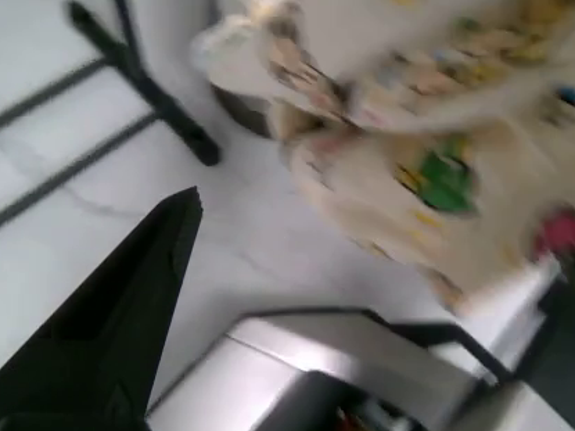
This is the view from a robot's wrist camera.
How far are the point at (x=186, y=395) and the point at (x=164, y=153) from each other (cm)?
Approximately 47 cm.
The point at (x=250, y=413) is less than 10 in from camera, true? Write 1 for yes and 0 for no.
0
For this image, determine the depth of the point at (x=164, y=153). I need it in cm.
Approximately 82 cm.
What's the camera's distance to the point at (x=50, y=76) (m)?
Approximately 0.84 m.
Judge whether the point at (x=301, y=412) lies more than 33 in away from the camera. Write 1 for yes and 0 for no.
0
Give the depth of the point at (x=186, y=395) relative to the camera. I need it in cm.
Approximately 47 cm.
